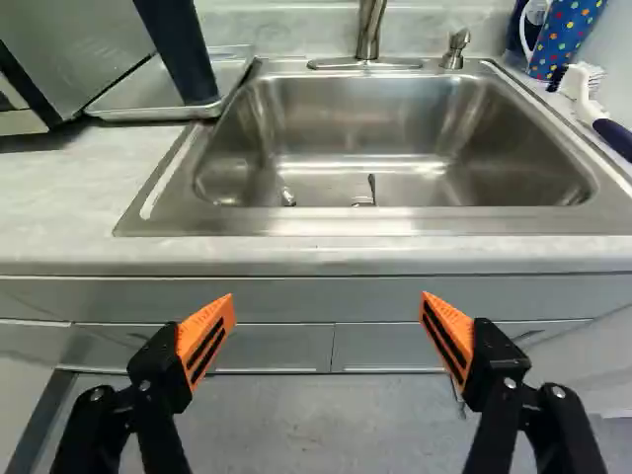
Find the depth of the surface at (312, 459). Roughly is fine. The surface at (312, 459) sits about 75 centimetres away.
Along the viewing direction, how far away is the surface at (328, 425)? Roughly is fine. The camera is 80 centimetres from the surface at (328, 425).
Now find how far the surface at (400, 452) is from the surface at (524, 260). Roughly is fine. Approximately 85 centimetres.
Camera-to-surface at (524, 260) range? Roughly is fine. It's 24 centimetres away.
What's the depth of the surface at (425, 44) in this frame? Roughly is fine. I'd say 55 centimetres.
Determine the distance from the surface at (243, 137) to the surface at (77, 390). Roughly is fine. 114 centimetres
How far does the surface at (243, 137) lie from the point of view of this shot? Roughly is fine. The surface at (243, 137) sits about 46 centimetres away.
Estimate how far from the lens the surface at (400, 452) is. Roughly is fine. Maybe 76 centimetres.
